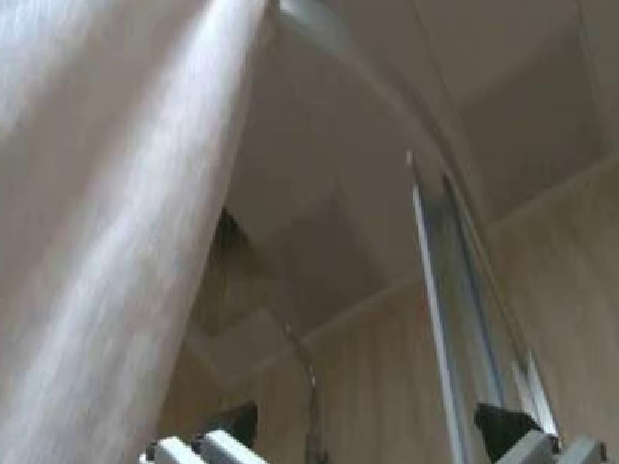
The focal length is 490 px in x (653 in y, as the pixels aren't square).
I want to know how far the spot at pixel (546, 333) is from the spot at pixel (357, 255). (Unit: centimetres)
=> 48.7
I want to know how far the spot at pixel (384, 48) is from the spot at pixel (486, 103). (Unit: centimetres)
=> 25.1
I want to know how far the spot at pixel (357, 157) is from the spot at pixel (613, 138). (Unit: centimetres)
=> 59.6
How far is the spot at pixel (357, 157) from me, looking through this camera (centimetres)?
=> 115.1
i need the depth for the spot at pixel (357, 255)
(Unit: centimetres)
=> 126.9
